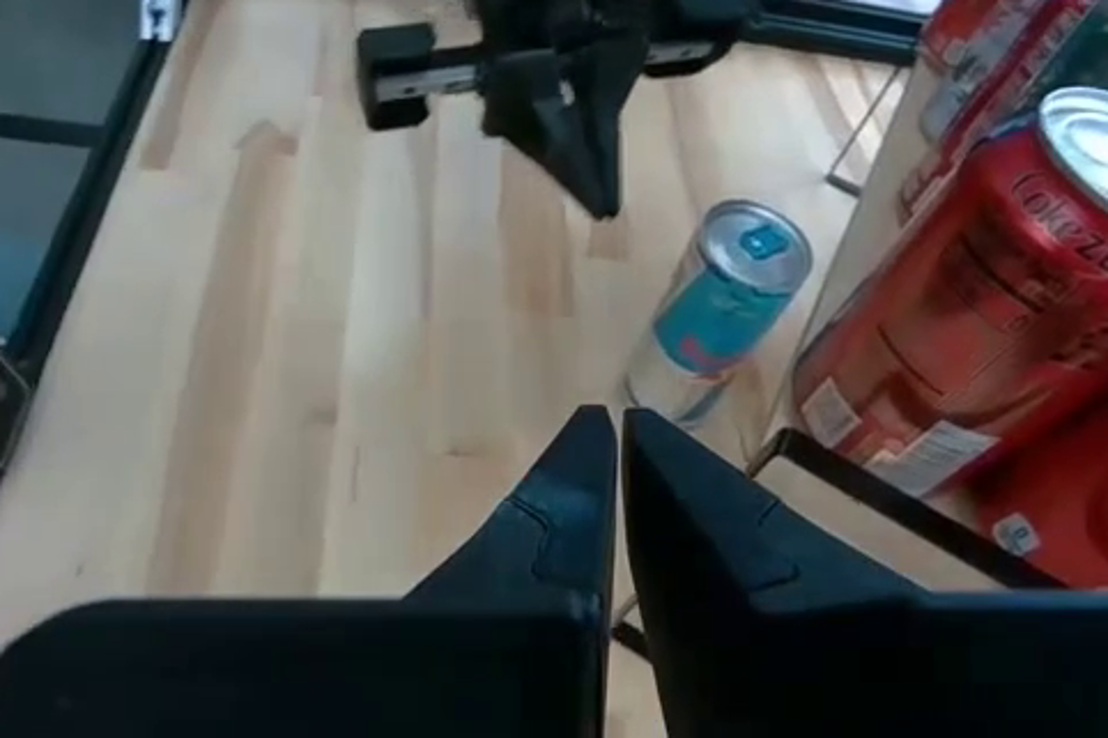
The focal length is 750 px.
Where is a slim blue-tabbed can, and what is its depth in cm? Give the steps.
Location: (741, 274)
Edges: (669, 289), (761, 336)
Size in pixels = √((761 − 669)² + (336 − 289)²) = 103 px
Real size ≈ 4.7 cm
Distance = focal length × real size / size in pixels = 750 × 4.7 / 103 = 34.2 cm
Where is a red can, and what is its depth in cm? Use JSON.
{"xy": [1063, 265], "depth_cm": 16.5}
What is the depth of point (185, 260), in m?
0.42
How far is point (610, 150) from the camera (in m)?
0.34
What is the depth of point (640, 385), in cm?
40.0
